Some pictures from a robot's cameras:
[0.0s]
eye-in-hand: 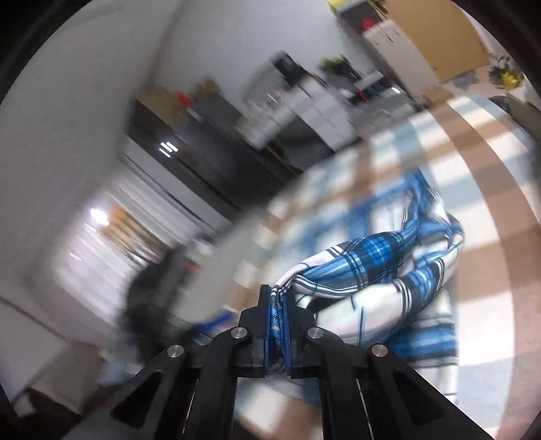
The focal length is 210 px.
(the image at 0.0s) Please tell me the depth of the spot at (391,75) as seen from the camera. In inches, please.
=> 40.5 inches.
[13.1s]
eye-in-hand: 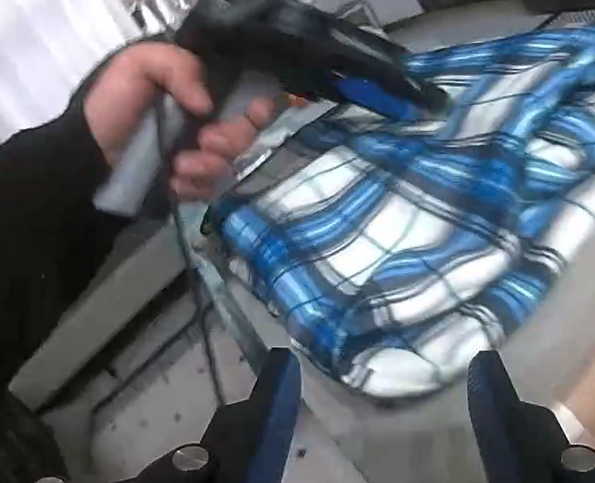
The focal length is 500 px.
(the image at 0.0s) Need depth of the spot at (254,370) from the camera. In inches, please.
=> 2.7 inches.
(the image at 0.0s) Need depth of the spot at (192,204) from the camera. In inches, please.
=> 115.4 inches.
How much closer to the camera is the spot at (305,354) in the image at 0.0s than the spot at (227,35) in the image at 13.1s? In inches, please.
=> 5.9 inches.
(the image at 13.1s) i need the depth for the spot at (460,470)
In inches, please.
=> 6.3 inches.
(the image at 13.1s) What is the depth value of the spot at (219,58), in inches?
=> 9.4 inches.
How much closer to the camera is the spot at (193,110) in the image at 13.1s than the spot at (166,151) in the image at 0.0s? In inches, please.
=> 83.0 inches.
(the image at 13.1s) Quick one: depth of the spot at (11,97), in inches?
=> 89.1 inches.
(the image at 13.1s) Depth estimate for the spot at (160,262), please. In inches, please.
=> 50.3 inches.
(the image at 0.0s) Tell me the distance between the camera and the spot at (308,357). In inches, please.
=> 2.8 inches.
